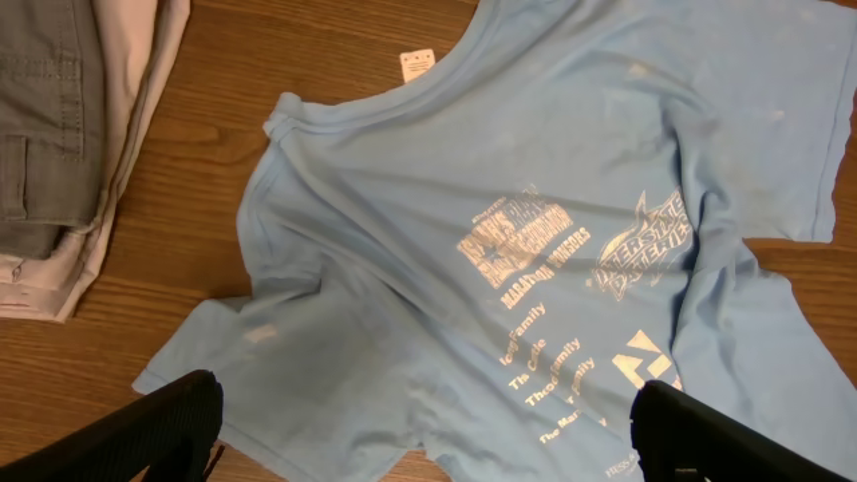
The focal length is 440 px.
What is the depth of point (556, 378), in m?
0.354
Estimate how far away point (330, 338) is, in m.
0.333
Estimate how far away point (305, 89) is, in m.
0.327
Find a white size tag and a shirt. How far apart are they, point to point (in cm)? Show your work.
White size tag: at (418, 62), depth ≈ 33.4 cm
Shirt: at (536, 226), depth ≈ 34.8 cm
Gap across the image ≈ 15.7 cm
Depth gap = 34.8 − 33.4 = 1.4 cm
Straight-line distance = √(gap across the image² + depth gap²) = √(15.7² + 1.4²) = 15.8 cm
